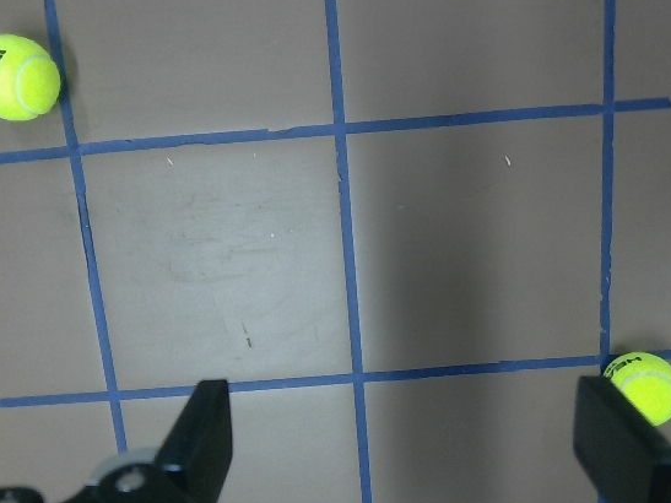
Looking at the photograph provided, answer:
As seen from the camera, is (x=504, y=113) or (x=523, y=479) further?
(x=523, y=479)

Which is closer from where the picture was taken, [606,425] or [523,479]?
[606,425]

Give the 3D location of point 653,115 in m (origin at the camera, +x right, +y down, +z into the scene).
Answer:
(0.283, -0.121, 0.499)

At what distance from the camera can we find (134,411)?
570 millimetres

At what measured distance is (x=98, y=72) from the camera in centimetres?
50.9

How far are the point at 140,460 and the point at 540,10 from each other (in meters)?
0.50

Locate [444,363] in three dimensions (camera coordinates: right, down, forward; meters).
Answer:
(0.105, 0.108, 0.550)

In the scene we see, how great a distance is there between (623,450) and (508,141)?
1.403ft

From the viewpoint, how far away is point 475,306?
538mm

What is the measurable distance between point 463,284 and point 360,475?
8.68 inches

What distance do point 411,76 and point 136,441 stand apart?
437 millimetres

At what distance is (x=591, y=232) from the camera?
520 millimetres

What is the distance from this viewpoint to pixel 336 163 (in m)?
0.52

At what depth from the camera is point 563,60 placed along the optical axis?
19.39 inches

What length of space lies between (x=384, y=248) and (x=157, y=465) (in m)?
0.43

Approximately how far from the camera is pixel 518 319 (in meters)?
0.54

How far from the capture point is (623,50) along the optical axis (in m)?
0.49

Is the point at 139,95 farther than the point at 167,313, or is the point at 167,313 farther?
the point at 167,313

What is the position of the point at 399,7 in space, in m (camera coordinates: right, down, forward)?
(0.055, -0.209, 0.489)

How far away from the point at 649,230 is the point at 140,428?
1.716 ft

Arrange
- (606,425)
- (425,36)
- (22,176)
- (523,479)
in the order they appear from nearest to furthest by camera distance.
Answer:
(606,425), (425,36), (22,176), (523,479)

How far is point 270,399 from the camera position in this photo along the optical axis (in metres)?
0.56

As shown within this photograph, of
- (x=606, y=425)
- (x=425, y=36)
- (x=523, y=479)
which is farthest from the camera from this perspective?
(x=523, y=479)
